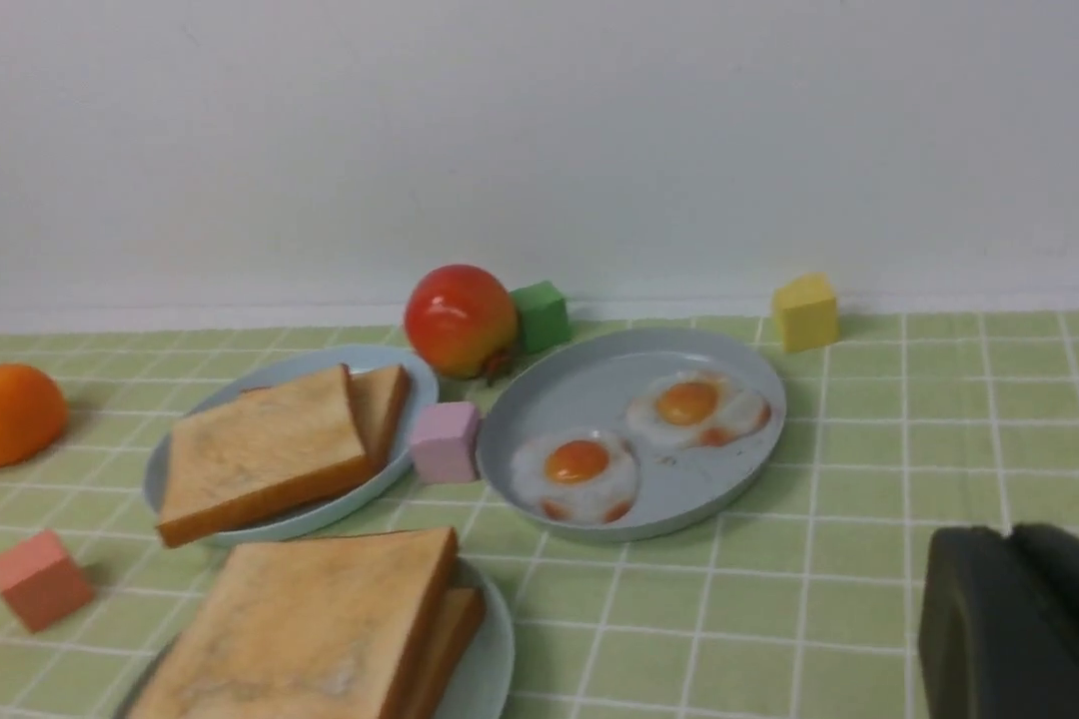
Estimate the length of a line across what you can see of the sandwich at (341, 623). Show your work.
True size ≈ 13.3 cm
Endpoints: (191, 623), (481, 623)
Apparent size = 481 - 191 = 290 px
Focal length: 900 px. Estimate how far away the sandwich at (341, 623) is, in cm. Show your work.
Distance = focal length × true size / apparent size = 900 × 13.3 / 290 = 41.3 cm
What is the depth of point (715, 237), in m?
0.64
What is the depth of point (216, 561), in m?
0.52
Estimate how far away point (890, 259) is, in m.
0.62
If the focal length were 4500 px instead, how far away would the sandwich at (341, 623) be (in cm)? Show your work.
Distance = focal length × true size / apparent size = 4500 × 13.3 / 290 = 206.4 cm
